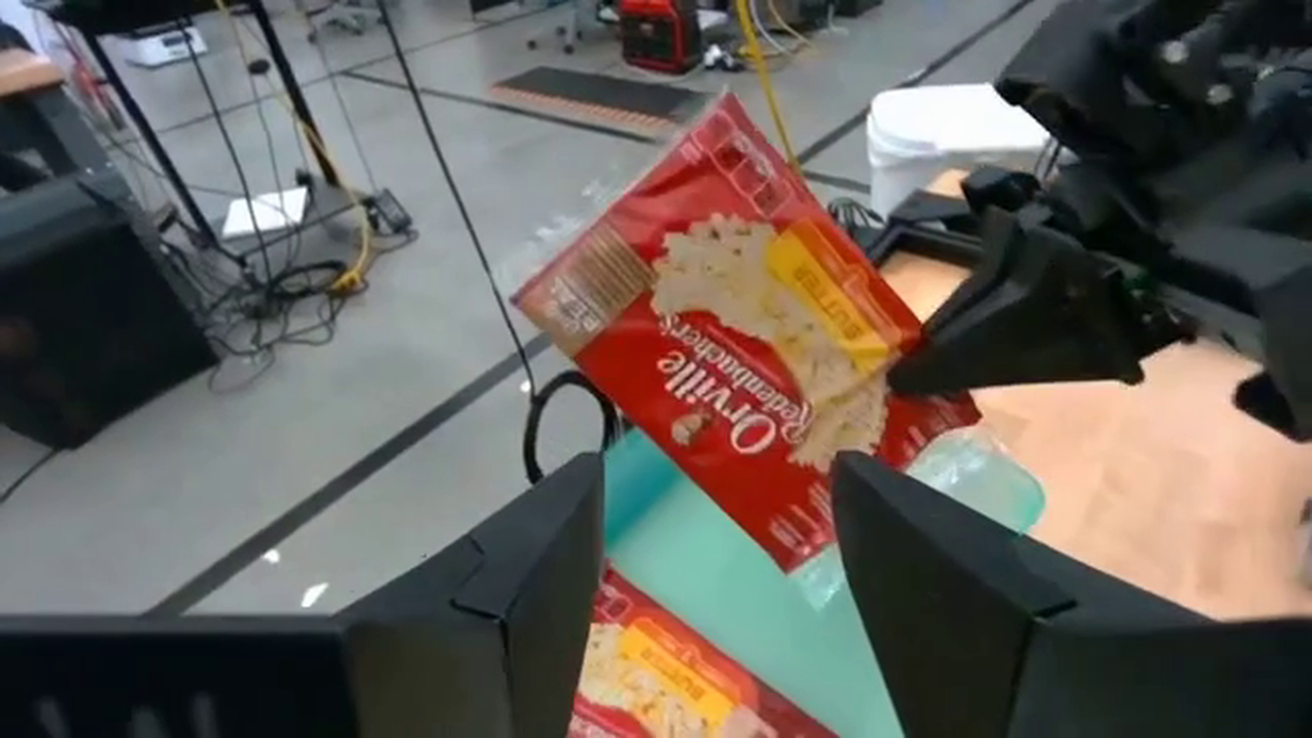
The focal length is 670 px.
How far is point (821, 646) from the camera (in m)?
0.32
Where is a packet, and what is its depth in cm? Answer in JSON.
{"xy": [726, 316], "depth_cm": 24.5}
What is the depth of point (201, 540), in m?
1.53
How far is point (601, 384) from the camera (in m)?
0.25
